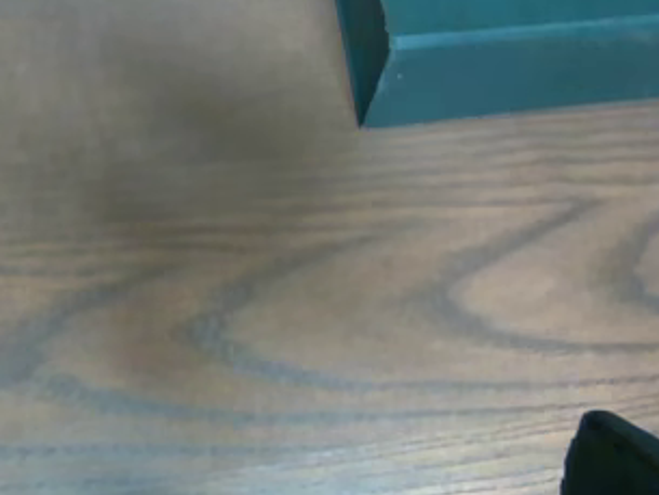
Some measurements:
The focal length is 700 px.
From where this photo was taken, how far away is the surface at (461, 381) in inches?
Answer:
About 13.4 inches
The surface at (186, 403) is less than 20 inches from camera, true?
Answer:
Yes
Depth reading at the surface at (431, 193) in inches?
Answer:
About 14.3 inches
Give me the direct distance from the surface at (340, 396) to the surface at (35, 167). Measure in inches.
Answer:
About 7.3 inches
